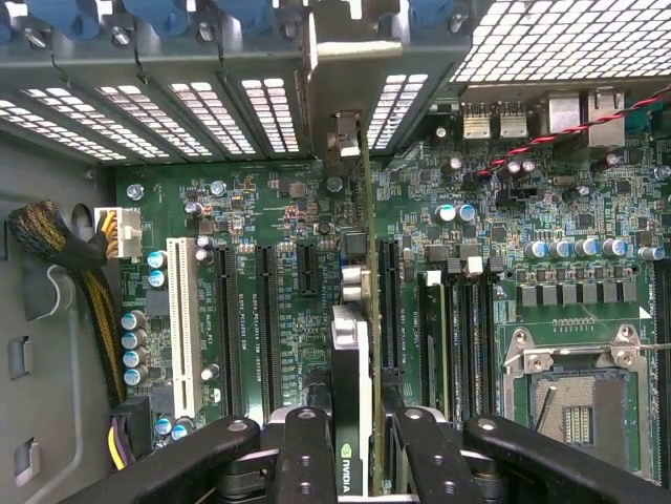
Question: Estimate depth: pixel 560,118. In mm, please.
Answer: 184 millimetres

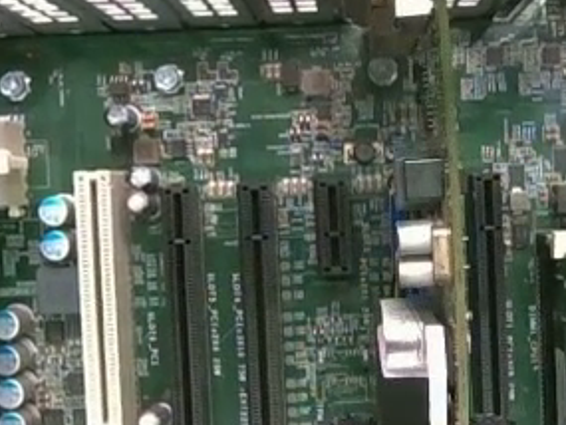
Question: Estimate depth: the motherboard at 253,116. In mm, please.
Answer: 218 millimetres

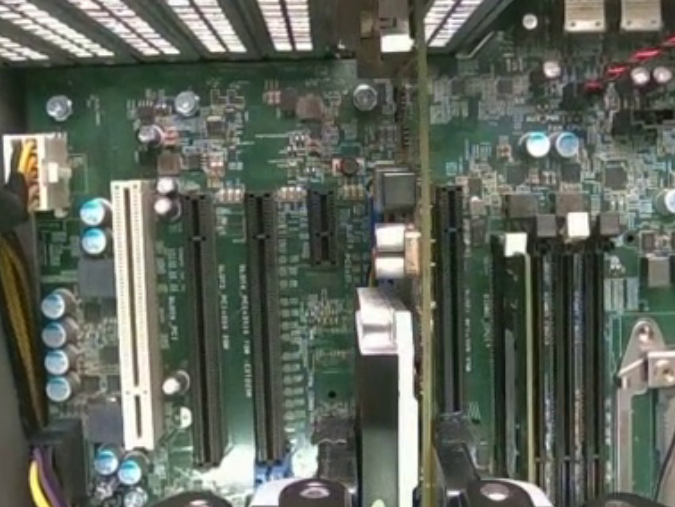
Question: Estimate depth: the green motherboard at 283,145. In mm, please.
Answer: 232 millimetres

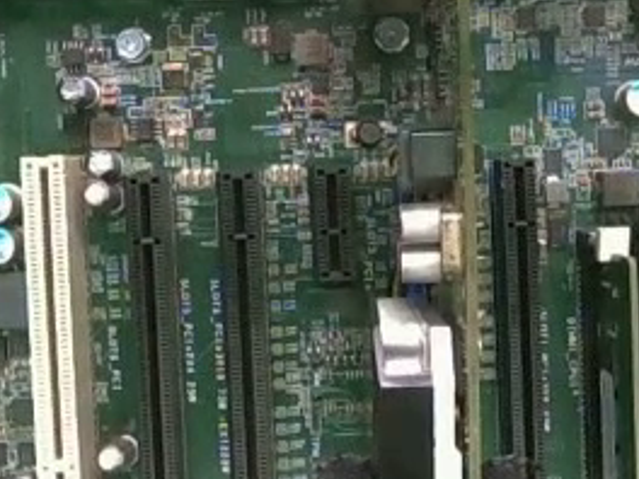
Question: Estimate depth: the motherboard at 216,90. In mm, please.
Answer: 218 millimetres

